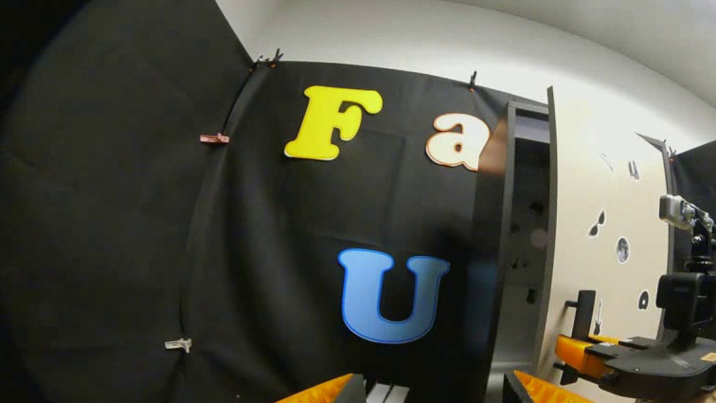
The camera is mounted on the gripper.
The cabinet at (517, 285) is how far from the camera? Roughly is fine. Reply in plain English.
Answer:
The distance between the lens and the cabinet at (517, 285) is 68 centimetres.
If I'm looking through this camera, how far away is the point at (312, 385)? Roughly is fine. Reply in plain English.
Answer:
The point at (312, 385) appears at a camera distance of 78 centimetres.
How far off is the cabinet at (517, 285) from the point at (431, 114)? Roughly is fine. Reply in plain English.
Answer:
The actual distance between the point at (431, 114) and the cabinet at (517, 285) is close to 72 centimetres.
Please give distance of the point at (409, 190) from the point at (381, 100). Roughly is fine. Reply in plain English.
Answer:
Straight-line distance, the point at (409, 190) to the point at (381, 100): 39 centimetres.
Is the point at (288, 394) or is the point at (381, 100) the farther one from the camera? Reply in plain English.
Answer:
Given the point at (288, 394) and the point at (381, 100), the farther one from the lens is the point at (381, 100).
